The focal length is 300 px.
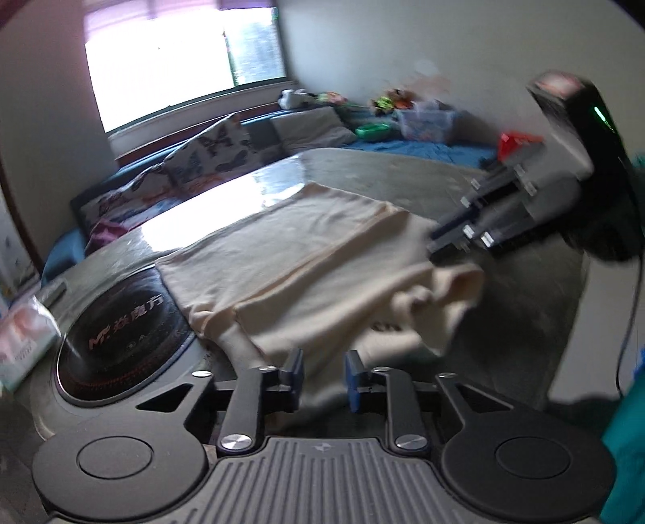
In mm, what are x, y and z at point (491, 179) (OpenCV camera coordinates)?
(155, -100, 237)

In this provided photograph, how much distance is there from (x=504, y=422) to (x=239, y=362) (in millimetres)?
176

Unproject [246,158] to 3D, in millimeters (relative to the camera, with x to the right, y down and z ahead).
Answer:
(-527, -854, 1831)

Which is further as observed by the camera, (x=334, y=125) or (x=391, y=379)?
(x=334, y=125)

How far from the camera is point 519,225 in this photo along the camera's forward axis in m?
0.17

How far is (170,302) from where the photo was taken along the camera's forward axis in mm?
305

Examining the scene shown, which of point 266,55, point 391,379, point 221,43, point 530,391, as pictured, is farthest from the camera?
point 266,55

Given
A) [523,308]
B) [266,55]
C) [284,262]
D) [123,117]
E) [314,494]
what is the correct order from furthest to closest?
[266,55]
[123,117]
[284,262]
[523,308]
[314,494]

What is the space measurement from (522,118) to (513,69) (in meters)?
0.35

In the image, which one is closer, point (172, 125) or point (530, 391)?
point (530, 391)

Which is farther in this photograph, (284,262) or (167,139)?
(167,139)

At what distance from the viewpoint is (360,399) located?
10.0cm

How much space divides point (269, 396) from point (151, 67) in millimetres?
2977

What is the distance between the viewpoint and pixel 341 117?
2264 mm

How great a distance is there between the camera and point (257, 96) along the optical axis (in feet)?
8.09

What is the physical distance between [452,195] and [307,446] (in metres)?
0.43

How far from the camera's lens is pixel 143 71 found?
1.73m

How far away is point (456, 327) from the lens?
0.697ft

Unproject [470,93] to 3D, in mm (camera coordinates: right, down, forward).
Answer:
(1017, -1352, 1597)

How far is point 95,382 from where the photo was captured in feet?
0.72

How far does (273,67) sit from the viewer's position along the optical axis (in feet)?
8.29

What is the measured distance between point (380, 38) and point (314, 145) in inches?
44.27

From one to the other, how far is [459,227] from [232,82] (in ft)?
9.97
